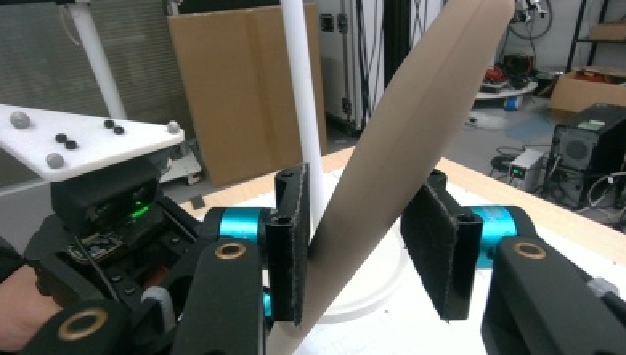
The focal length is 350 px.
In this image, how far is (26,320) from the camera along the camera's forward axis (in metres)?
0.20

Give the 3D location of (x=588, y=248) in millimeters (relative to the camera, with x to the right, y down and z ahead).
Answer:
(322, 83, 398)

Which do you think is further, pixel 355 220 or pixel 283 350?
pixel 283 350

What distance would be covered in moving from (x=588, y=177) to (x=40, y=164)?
1.79 meters

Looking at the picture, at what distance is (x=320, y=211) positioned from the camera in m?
0.40

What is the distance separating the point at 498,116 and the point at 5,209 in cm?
327.1

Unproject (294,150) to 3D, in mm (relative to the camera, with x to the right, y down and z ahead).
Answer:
(-109, -161, 2077)

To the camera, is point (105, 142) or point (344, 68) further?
point (344, 68)

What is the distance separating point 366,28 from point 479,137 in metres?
1.33

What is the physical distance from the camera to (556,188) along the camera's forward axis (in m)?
1.53

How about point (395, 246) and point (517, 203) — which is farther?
point (517, 203)

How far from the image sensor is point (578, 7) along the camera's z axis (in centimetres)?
262.1

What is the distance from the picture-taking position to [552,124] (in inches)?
92.44

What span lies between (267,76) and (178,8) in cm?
52.8

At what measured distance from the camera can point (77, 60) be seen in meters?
2.12

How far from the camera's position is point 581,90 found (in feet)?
7.05

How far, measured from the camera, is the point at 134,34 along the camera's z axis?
2148 mm
